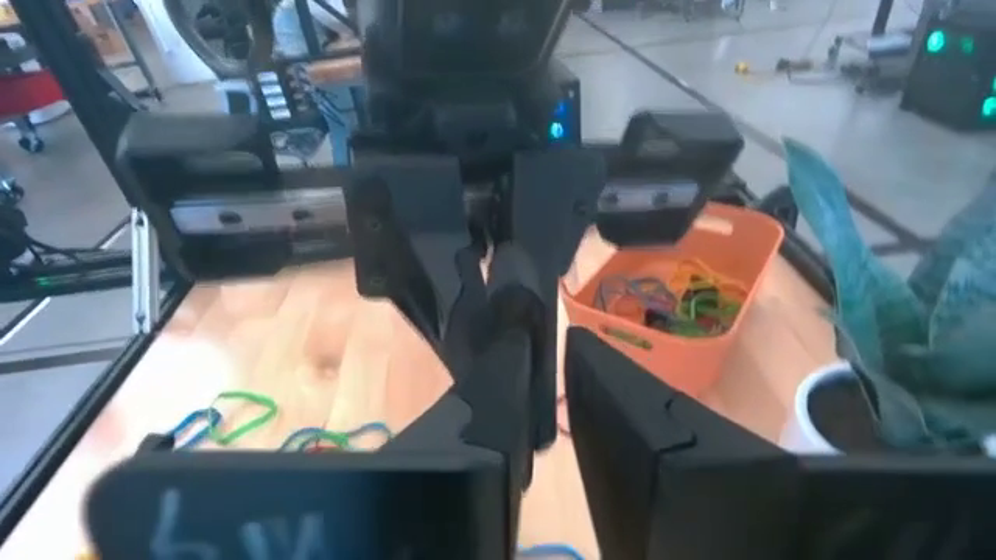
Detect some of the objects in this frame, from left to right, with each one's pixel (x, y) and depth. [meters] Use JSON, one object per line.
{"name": "blue rubber band", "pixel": [210, 416], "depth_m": 0.458}
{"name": "green rubber band", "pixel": [271, 408], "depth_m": 0.459}
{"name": "blue rubber band", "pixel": [301, 439], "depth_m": 0.426}
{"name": "green rubber band", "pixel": [338, 439], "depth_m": 0.420}
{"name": "green rubber band", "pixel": [725, 308], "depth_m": 0.483}
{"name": "potted plant", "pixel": [917, 374], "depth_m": 0.242}

